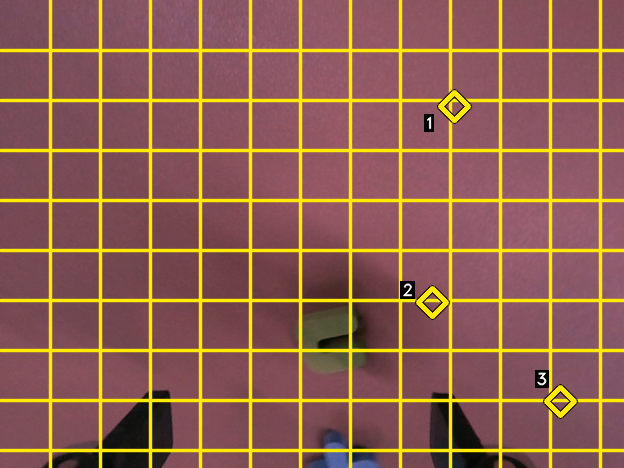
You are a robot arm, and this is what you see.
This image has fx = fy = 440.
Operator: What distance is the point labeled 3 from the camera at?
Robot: ~17.2cm
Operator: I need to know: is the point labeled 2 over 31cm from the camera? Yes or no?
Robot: no
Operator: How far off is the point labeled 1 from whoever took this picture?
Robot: ~15.4cm
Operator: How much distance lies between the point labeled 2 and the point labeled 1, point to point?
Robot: ~7.3cm
